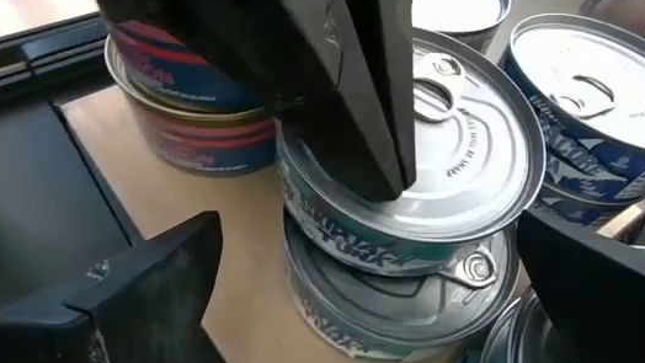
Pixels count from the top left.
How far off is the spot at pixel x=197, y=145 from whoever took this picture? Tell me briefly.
0.162 m or so.

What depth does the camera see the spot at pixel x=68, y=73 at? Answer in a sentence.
The spot at pixel x=68, y=73 sits about 0.433 m away.

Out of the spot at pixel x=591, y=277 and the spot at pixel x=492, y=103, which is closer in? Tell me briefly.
Should be the spot at pixel x=591, y=277.

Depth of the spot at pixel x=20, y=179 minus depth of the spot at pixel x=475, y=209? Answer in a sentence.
That's about 0.246 m.

